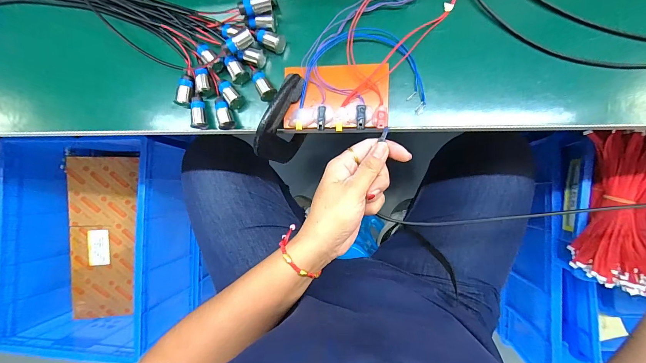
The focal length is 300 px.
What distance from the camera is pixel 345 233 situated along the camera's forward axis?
295 millimetres

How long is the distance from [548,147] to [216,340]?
64.8 cm

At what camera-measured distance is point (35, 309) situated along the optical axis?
79.8 cm

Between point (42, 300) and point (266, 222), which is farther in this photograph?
point (42, 300)

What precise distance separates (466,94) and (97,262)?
3.231 ft

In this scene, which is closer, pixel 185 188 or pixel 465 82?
pixel 465 82

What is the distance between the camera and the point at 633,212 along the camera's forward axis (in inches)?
17.95

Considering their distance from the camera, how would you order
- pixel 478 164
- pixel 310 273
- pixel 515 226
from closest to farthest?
pixel 310 273 < pixel 515 226 < pixel 478 164

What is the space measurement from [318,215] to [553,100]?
0.272 meters

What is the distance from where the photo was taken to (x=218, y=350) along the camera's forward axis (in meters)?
0.294

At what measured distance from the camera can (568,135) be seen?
54.7 cm

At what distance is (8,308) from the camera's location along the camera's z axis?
2.427 ft

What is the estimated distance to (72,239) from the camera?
2.666 feet

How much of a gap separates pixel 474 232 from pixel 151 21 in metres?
0.539

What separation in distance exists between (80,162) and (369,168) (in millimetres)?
871

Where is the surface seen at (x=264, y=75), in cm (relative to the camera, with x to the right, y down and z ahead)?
(-6.8, -12.4, 34.7)

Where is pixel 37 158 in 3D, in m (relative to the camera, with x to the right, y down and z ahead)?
(-0.750, -0.061, 0.783)

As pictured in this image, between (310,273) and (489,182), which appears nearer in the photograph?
(310,273)

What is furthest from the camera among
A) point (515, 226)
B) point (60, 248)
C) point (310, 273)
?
point (60, 248)

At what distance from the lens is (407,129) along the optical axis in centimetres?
33.1

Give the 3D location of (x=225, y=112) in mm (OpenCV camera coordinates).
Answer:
(-114, -81, 346)

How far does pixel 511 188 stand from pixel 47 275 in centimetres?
115.4

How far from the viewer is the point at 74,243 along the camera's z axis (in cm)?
81.1
